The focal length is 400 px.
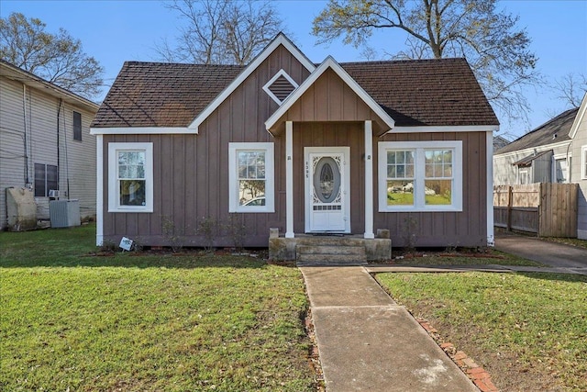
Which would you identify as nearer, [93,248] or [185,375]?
[185,375]

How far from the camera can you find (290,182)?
884 centimetres

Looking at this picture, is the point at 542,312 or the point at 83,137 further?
the point at 83,137

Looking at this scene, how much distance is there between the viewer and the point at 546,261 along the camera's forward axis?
8.92 meters

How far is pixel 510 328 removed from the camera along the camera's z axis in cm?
444

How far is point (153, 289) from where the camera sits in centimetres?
605

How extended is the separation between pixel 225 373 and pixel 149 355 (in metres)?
0.85

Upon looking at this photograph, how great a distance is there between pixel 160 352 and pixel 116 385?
59cm

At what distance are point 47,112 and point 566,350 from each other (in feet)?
62.1

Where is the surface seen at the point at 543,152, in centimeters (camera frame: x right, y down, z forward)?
(1044, -180, 1683)

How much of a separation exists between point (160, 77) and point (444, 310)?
9.81 m

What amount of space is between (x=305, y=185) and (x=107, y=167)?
497 centimetres

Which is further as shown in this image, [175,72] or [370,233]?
[175,72]

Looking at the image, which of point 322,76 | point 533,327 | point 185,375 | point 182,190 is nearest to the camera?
point 185,375

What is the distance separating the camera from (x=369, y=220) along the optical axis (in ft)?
29.3

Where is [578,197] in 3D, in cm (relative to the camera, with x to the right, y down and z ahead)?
(914, 6, 1292)

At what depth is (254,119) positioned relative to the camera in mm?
10000

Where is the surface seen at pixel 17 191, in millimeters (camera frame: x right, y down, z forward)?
(-9838, -164, 14375)

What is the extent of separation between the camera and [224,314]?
16.0 feet

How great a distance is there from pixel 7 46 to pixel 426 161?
1075 inches

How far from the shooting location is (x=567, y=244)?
37.9 feet

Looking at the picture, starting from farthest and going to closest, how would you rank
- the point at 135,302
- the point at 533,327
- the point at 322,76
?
the point at 322,76, the point at 135,302, the point at 533,327

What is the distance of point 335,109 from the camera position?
8523 millimetres
